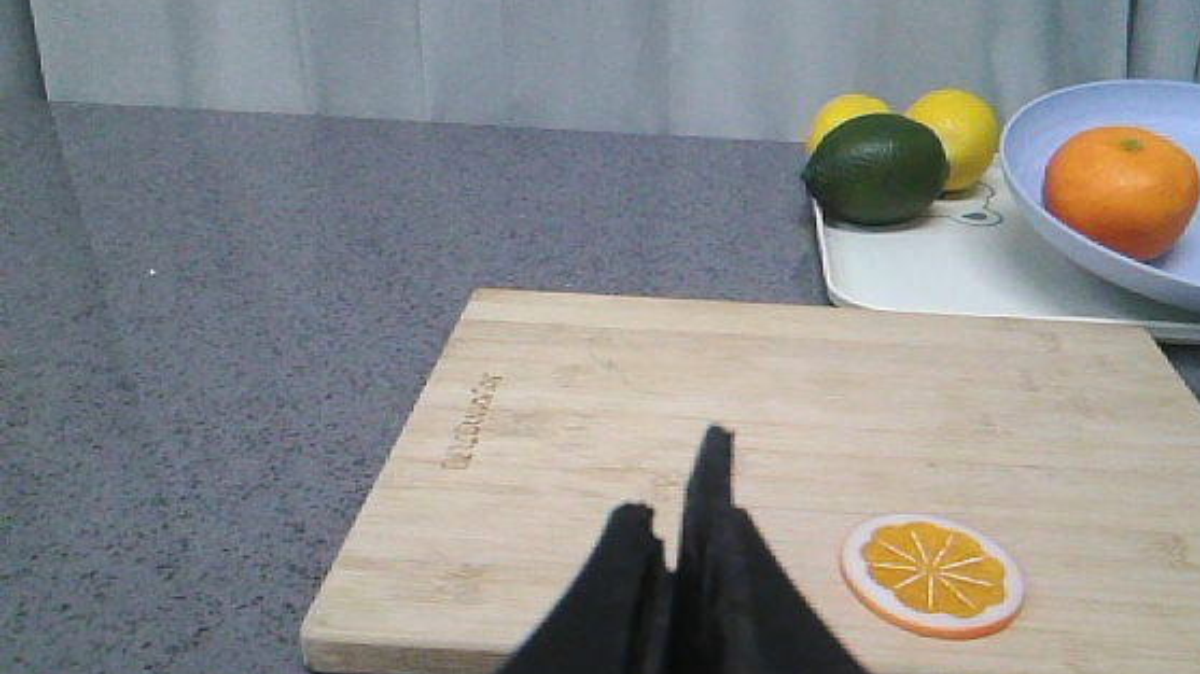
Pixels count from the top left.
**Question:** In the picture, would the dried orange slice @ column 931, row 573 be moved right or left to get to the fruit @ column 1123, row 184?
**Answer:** right

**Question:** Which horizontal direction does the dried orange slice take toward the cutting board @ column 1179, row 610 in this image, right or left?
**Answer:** right

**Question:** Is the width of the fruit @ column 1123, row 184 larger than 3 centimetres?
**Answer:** yes

